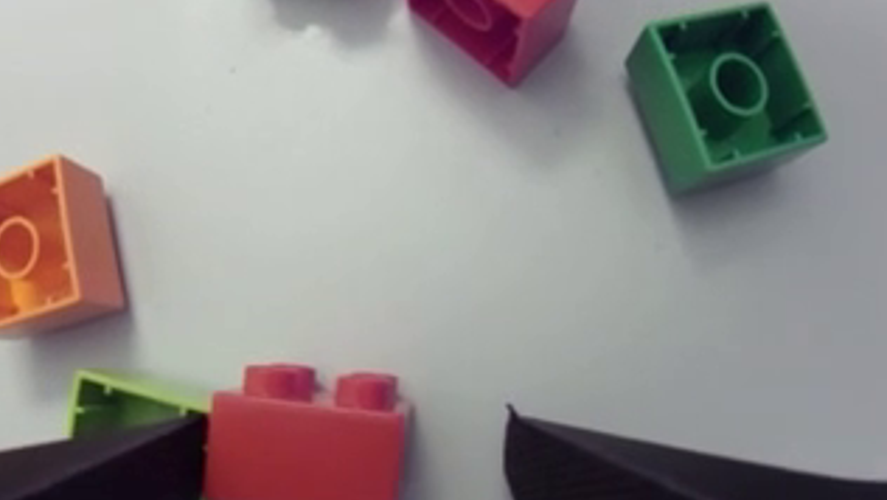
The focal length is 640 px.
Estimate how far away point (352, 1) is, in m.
0.139
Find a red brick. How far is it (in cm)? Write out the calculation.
Position in the image: (307, 450)
Endpoints: (209, 432), (401, 454)
Apparent size = √((401 - 209)² + (454 - 432)²) = 193 px
True size ≈ 3.1 cm
Depth = focal length × true size / apparent size = 640 × 3.1 / 193 = 10.3 cm
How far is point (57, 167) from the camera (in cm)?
11.8
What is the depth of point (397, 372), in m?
0.127
